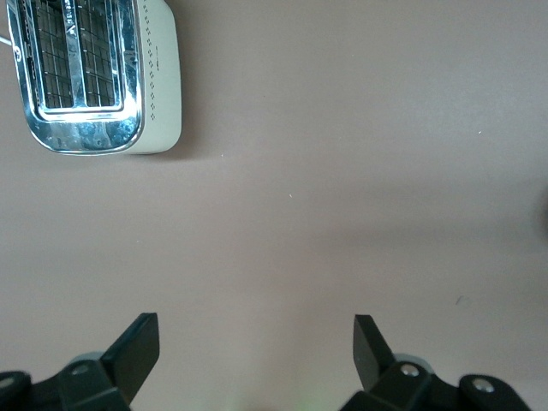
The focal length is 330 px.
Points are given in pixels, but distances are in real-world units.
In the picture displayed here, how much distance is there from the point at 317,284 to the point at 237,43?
1.451ft

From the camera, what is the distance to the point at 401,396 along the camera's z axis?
92 mm

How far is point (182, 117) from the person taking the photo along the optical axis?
1.869 ft

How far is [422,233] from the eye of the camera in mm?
591

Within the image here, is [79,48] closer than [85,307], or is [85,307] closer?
[79,48]

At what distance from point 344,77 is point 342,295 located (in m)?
0.386

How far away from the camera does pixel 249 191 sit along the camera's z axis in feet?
1.928

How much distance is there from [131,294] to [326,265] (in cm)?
37.2

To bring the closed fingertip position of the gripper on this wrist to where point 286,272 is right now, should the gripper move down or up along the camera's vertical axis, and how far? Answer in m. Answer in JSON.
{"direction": "down", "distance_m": 0.054}

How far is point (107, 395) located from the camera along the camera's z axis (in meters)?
0.087

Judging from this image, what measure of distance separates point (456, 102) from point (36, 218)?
2.538 feet

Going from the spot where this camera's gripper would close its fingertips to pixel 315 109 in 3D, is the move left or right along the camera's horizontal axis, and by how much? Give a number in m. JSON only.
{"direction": "right", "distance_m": 0.076}

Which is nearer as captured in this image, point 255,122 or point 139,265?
point 255,122

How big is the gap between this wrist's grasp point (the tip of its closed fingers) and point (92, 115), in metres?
0.380

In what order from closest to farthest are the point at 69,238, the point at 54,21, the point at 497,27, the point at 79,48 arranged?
1. the point at 79,48
2. the point at 54,21
3. the point at 497,27
4. the point at 69,238

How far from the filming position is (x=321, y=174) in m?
0.578

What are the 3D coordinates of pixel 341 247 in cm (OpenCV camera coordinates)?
(11.6, 7.0, 59.9)

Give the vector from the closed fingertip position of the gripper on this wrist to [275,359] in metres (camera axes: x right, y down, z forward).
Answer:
(0.008, 0.229, 0.477)

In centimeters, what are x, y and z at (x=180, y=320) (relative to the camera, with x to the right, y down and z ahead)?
(-18.5, 21.3, 63.3)

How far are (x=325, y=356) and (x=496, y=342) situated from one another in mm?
323

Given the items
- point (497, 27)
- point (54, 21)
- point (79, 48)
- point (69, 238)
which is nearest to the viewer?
point (79, 48)

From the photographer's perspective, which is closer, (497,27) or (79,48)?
(79,48)

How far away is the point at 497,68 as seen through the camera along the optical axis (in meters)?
0.541

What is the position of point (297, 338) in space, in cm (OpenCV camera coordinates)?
(4.0, 24.7, 63.2)

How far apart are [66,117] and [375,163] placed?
46.6cm

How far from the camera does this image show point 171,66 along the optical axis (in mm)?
499

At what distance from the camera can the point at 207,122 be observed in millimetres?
570
